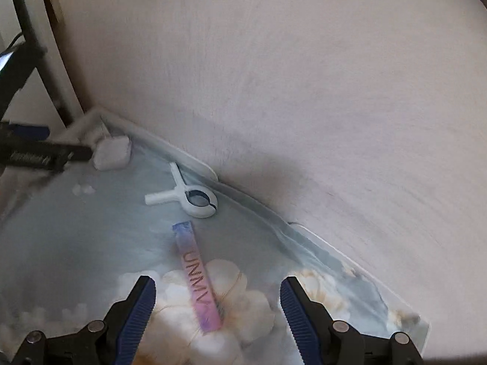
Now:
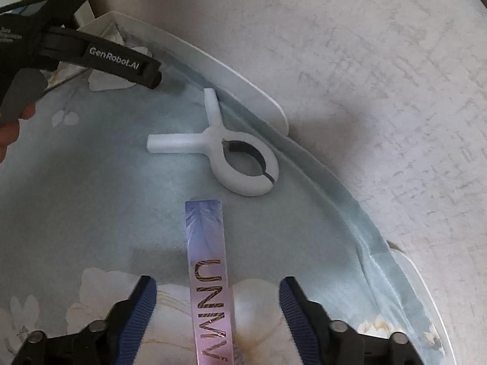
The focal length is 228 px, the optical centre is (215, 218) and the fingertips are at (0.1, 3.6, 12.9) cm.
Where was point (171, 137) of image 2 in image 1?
[158, 194]
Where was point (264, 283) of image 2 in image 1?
[223, 259]
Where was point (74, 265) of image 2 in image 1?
[112, 275]
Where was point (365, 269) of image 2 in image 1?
[281, 241]
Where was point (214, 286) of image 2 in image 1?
[195, 263]
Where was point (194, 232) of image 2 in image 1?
[179, 241]
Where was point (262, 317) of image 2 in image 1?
[227, 278]
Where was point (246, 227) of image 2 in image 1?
[207, 233]
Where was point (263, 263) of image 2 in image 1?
[220, 250]
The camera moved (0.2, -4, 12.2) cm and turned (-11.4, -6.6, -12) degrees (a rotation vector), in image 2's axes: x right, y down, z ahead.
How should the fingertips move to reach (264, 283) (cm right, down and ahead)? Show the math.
Match in image 1: (223, 259)
Lens distortion: small
Corrected for the turn = (223, 259) rotated by (11.4, 6.6, 12) degrees = (245, 217)
Shift in y = 217 − 283 = -66 px
Pixels from centre = 217 − 218 = -1 px
Depth = (focal length × move down − pixels from centre × move ahead) ÷ shift = (228 × (-4) − (-1) × 12.2) ÷ (-66) = (-912 − (-12.2)) ÷ (-66) = -899.8 ÷ (-66) = 13.6 cm
Right of the camera = (x − centre x) × depth ÷ focal length = (264 − 215) × 13.6 ÷ 228 = 2.9 cm
Down from the camera = (y − centre y) × depth ÷ focal length = (283 − 218) × 13.6 ÷ 228 = 3.9 cm
From the fingertips = (right, down, depth) − fingertips = (2.9, 3.9, 13.6) − (0.1, 3.6, 12.9) = (2.8, 0.3, 0.7) cm
If I closed now, would that point be between the fingertips? maybe
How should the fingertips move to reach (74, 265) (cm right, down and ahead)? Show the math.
Match in image 1: (112, 275)
Lens distortion: too large to triangulate
Depth by eye ≈ 13.4 cm
Right of the camera ≈ -9.8 cm
Down from the camera ≈ 3.3 cm
From the fingertips = (right, down, depth) − fingertips = (-9.8, 3.3, 13.4) − (0.1, 3.6, 12.9) = (-9.9, -0.3, 0.5) cm
If I closed now, would that point be between the fingertips? no
